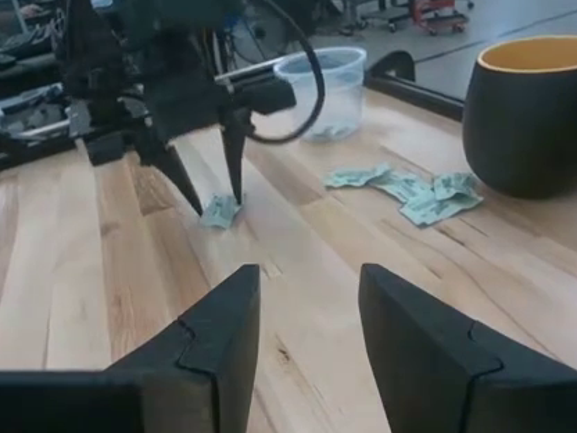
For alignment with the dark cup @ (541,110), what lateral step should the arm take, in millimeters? From here, 174 mm to the right.
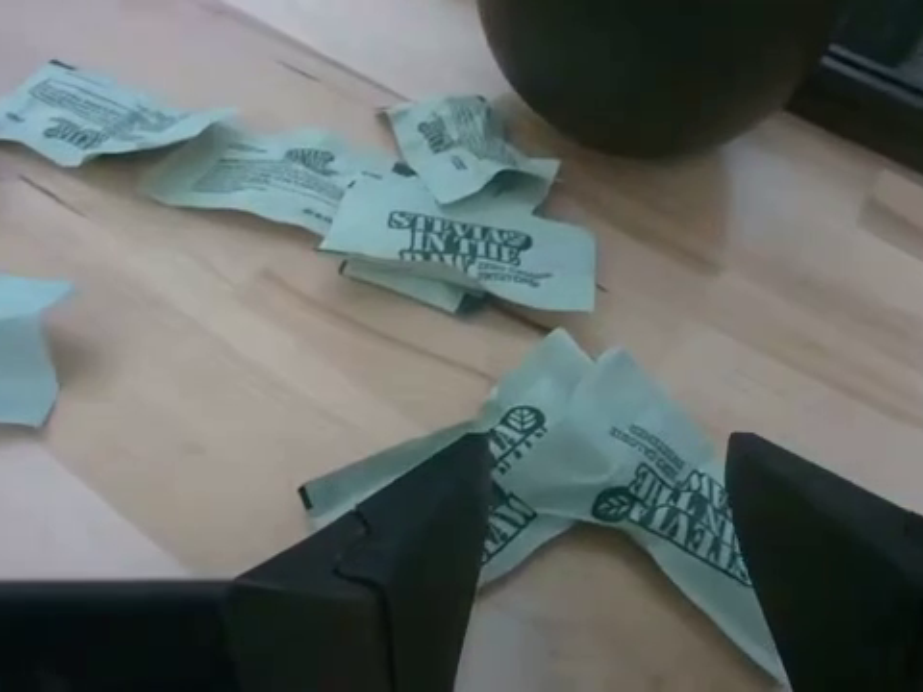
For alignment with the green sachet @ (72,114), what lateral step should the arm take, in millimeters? From here, 134 mm to the left.
